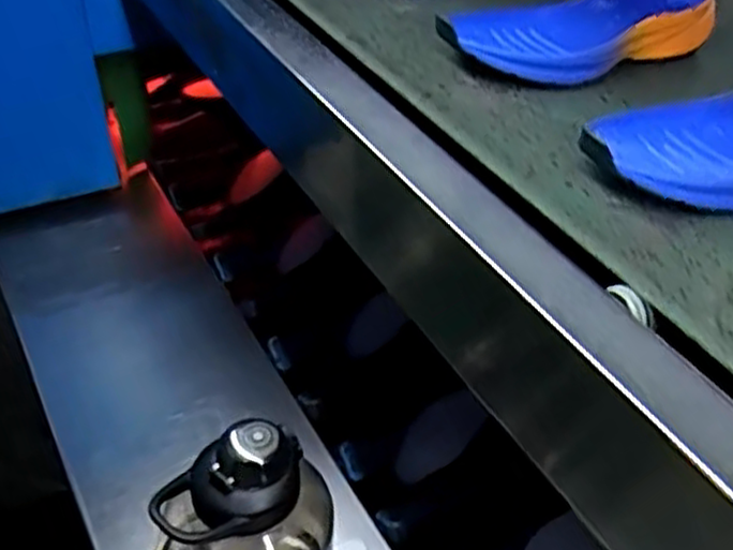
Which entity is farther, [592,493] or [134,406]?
[134,406]

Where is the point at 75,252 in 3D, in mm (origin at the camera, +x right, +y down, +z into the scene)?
(-387, -29, 1069)

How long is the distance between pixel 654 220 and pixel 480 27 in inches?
9.87

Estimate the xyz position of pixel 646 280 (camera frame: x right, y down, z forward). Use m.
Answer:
(0.148, 0.003, 0.399)

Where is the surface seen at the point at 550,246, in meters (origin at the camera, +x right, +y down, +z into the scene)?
(0.103, -0.016, 0.429)

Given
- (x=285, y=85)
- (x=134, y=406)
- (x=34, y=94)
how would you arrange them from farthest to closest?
1. (x=34, y=94)
2. (x=134, y=406)
3. (x=285, y=85)

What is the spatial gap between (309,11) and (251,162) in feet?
2.129

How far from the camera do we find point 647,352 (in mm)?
354

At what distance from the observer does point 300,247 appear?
1.144m

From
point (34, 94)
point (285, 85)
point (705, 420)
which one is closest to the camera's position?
point (705, 420)

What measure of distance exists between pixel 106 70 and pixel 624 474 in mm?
845

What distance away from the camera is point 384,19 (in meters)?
0.661

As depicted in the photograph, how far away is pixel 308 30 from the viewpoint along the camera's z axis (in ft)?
2.069

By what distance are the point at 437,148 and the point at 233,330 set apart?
21.34 inches

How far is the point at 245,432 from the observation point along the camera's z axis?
556mm

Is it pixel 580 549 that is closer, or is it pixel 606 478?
pixel 606 478

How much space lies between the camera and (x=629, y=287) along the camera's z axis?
0.399m

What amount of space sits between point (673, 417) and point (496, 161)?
0.727 feet

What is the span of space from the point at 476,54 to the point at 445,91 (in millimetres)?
37

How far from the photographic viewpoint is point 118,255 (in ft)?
3.510

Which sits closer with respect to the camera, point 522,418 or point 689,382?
point 689,382

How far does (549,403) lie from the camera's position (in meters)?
0.649

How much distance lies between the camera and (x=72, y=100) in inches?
39.33
